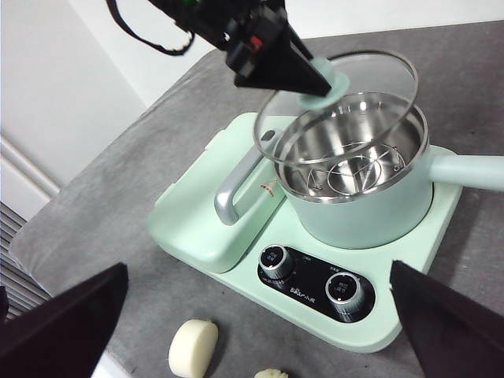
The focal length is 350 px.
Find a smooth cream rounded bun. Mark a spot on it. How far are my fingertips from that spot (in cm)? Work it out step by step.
Where the fingertips would meet: at (261, 273), depth ≈ 12.3 cm
Smooth cream rounded bun: at (194, 340), depth ≈ 39.5 cm
Ahead = object depth − fingertip depth = 39.5 − 12.3 = 27.2 cm
Right of the fingertips ≈ -7.1 cm
Down from the fingertips ≈ 14.0 cm
Total distance = √(ahead² + right² + down²) = √(27.2² + (-7.1)² + 14.0²) = 31.4 cm
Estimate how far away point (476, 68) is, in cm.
56.3
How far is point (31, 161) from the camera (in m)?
1.407
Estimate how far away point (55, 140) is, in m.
1.447
